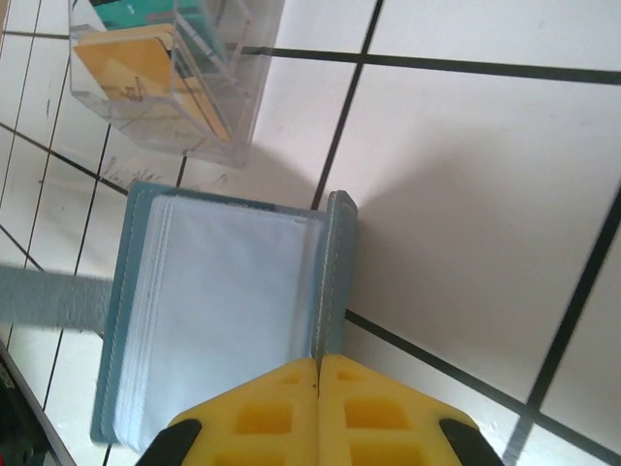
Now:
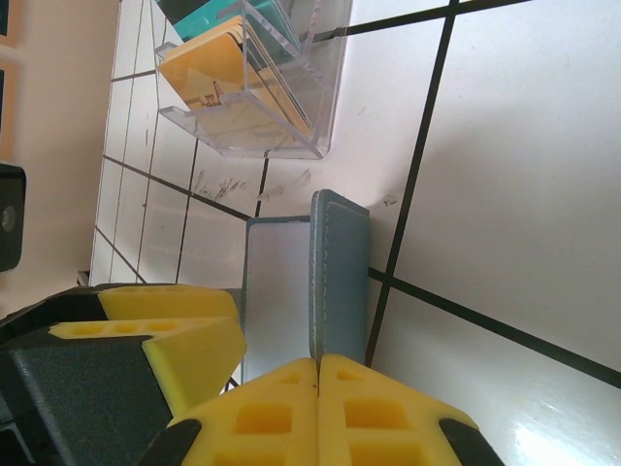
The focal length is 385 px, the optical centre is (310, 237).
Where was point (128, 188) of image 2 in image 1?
[20, 160]
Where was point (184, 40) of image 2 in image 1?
[106, 25]
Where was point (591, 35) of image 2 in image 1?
[458, 108]
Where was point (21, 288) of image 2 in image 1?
out of view
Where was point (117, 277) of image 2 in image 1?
[3, 256]
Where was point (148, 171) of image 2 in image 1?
[48, 145]
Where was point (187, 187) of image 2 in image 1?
[95, 171]
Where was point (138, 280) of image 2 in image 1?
[28, 262]
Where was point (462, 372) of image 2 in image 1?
hidden
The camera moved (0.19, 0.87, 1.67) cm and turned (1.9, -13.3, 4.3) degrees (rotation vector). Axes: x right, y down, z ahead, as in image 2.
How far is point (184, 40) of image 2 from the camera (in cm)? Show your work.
In image 1: (106, 25)
Lens distortion: small
Without the rotation = (106, 25) rotated by (-1.9, 13.3, -4.3) degrees = (199, 70)
Disparity in y = 70 - 40 = 30 px
Pixels from centre = 70 - 237 = -167 px
Depth = (focal length · move down - pixels from centre · move ahead) / disparity = (385 · 0.87 - (-167) · 1.67) / 30 = (334.95 - (-278.89)) / 30 = 613.84 / 30 = 20.5 cm
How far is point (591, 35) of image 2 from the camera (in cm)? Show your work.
In image 1: (458, 108)
Lens distortion: small
Without the rotation = (458, 108) rotated by (-1.9, 13.3, -4.3) degrees = (559, 91)
Disparity in y = 91 - 35 = 56 px
Pixels from centre = 91 - 237 = -146 px
Depth = (focal length · move down - pixels from centre · move ahead) / disparity = (385 · 0.87 - (-146) · 1.67) / 56 = (334.95 - (-243.82)) / 56 = 578.77 / 56 = 10.3 cm
